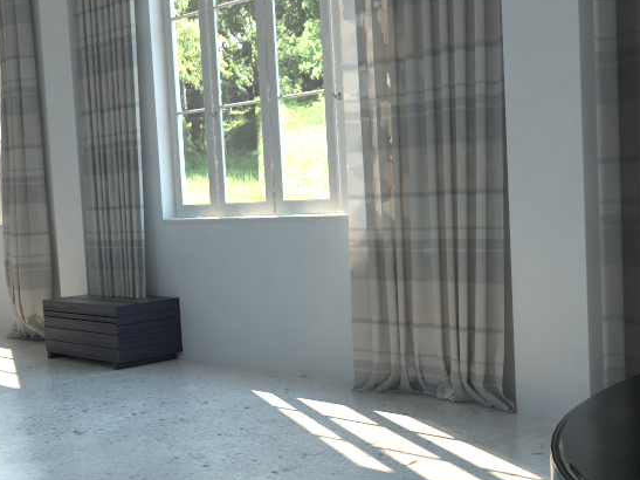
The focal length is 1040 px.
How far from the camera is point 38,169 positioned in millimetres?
7710

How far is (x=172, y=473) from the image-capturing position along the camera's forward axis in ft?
13.1

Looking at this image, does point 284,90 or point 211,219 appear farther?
point 211,219

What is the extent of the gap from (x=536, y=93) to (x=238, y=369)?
2.62 m

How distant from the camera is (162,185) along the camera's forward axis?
679 centimetres

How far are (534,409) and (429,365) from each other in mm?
644

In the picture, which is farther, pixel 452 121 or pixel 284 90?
pixel 284 90

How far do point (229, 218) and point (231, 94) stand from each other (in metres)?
0.76

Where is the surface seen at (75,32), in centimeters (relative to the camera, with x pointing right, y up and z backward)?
(-171, 145, -718)

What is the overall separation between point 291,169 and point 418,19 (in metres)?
1.30

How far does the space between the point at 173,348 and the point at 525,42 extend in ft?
10.5

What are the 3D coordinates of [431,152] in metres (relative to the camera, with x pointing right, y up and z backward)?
(0.53, 0.41, -5.05)

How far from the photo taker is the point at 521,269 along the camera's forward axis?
186 inches

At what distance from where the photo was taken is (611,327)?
4.50m

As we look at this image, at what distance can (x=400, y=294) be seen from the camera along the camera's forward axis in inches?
206

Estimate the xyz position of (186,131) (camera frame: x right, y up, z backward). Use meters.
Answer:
(-0.87, 0.70, -6.71)

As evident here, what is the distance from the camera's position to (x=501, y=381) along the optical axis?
4786 millimetres

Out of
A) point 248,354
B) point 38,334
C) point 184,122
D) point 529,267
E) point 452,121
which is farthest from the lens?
point 38,334

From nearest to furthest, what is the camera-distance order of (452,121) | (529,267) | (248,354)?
(529,267), (452,121), (248,354)

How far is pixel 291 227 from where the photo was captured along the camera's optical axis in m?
5.93

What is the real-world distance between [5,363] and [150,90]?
2095mm

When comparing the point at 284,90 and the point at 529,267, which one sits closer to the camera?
the point at 529,267

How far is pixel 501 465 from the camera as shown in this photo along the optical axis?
394 centimetres
